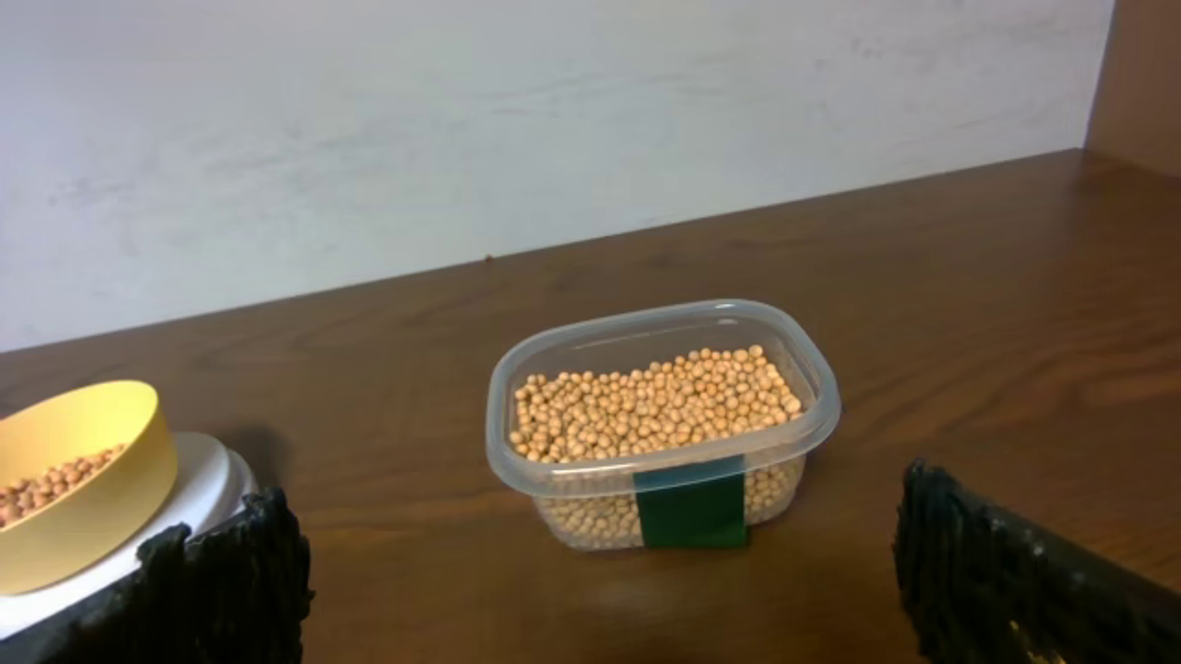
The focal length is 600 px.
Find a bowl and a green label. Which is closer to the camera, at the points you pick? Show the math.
Bowl: at (104, 415), depth ≈ 34.1 cm
Green label: at (691, 513), depth ≈ 26.6 cm
Depths: 26.6 < 34.1
Closer to the camera: green label
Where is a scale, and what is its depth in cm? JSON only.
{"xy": [214, 478], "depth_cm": 33.0}
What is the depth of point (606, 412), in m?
0.306
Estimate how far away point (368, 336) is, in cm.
52.4
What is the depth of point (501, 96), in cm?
53.9
